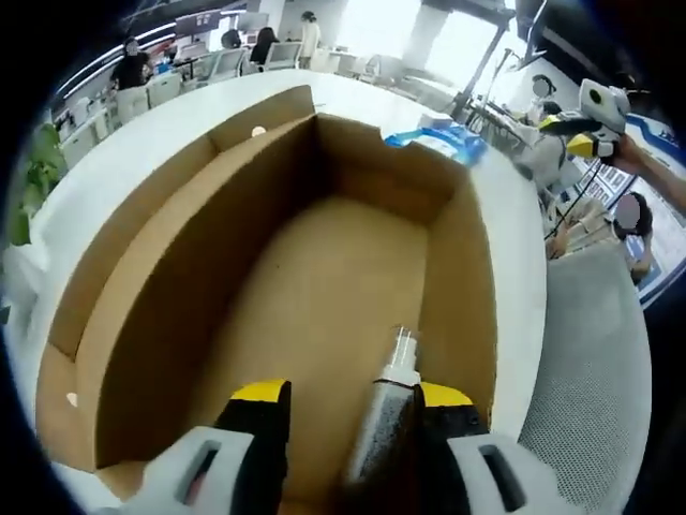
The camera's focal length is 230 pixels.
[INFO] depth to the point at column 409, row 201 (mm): 216
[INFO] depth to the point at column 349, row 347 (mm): 159
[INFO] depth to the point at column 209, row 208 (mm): 102
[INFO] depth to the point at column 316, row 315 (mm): 166
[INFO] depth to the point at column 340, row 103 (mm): 431
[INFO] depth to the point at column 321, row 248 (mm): 197
